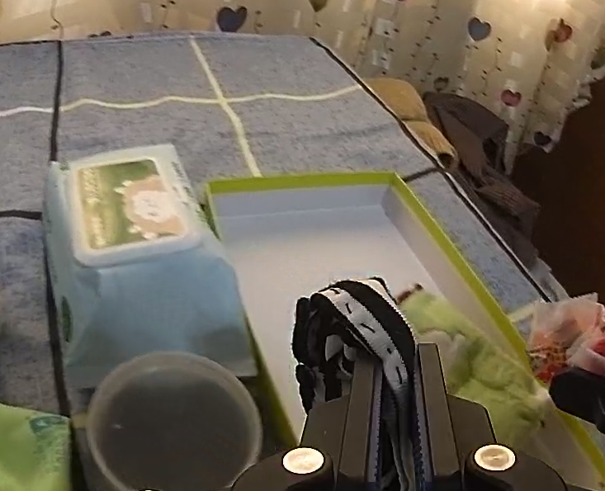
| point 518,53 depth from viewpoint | 0.861m |
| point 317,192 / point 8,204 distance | 0.234m |
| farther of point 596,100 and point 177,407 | point 596,100 |
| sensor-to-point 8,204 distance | 0.324m |
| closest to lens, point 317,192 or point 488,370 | point 488,370 |
